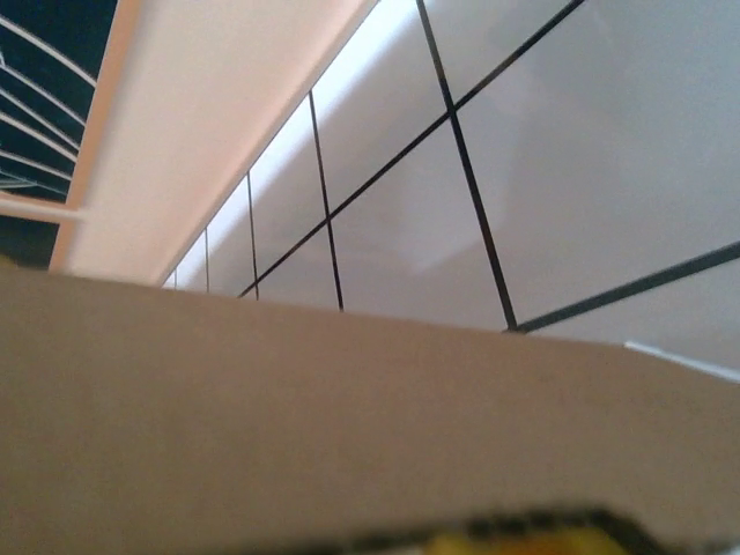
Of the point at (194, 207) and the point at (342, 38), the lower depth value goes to the point at (342, 38).
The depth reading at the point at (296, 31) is 30 cm.
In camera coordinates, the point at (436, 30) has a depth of 21 cm.
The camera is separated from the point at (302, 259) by 29 cm.
